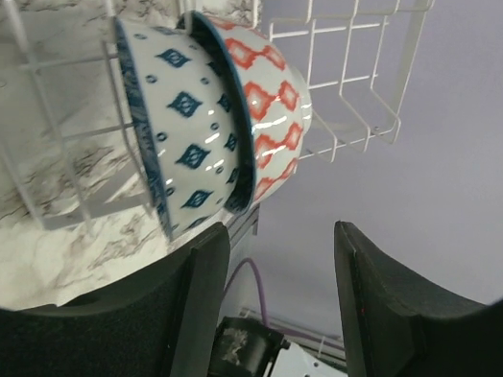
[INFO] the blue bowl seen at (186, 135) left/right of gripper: left
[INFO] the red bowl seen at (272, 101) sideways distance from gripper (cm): left 0.5
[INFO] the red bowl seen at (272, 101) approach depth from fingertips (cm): 6.1
